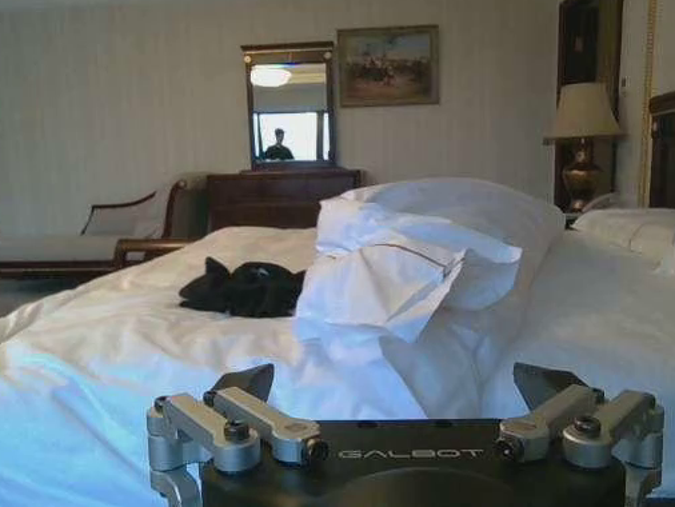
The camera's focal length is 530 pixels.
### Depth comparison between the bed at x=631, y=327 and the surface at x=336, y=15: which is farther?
The surface at x=336, y=15.

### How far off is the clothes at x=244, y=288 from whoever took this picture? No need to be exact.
Around 1.1 m.

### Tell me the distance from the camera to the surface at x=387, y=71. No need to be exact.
Around 4.2 m.

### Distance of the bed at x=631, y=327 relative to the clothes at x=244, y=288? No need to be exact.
Around 0.8 m.

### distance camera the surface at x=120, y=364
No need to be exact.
Around 0.8 m.

